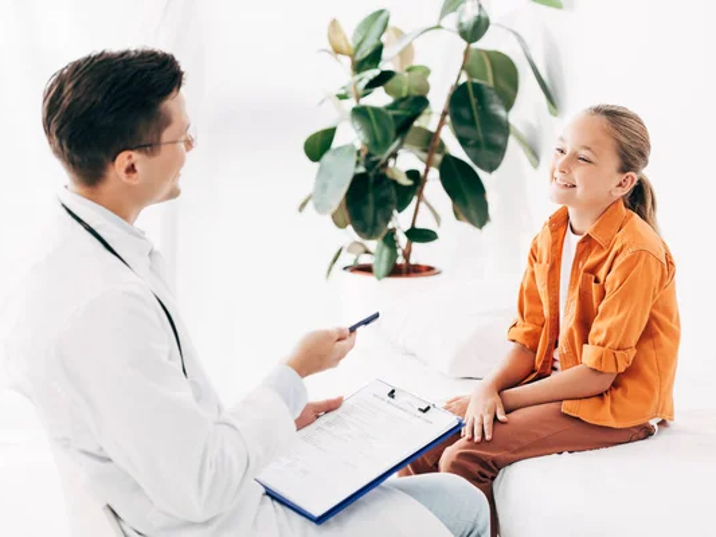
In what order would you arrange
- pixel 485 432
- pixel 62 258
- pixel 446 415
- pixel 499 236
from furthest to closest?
pixel 499 236, pixel 485 432, pixel 446 415, pixel 62 258

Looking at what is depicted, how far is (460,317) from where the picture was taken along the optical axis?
201cm

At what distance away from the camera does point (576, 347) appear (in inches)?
60.2

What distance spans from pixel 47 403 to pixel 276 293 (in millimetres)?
2128

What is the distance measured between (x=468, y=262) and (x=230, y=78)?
1133 millimetres

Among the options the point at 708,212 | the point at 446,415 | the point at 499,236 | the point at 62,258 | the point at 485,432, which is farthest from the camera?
the point at 499,236

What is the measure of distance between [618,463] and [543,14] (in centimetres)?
164

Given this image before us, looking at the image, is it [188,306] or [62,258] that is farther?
[188,306]

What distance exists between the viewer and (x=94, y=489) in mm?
936

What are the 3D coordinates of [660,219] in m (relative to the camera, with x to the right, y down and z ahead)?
(0.79, -0.13, 2.02)

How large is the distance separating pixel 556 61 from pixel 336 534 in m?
1.84

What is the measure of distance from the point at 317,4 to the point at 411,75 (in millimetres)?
487

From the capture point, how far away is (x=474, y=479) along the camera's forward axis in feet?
4.90

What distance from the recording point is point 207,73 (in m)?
2.78

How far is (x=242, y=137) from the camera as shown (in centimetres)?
288

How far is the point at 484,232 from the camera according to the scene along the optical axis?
297 cm

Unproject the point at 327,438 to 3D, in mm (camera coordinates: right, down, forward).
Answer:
(-49, 270, 1237)

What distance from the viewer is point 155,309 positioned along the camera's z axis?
0.92 meters

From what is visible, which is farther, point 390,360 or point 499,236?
point 499,236

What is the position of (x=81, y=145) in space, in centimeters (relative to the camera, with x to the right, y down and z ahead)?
(-35, -15, 98)

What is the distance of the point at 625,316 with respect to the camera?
55.4 inches

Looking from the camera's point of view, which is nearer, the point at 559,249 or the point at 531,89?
the point at 559,249

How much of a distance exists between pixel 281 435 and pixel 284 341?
2.08m
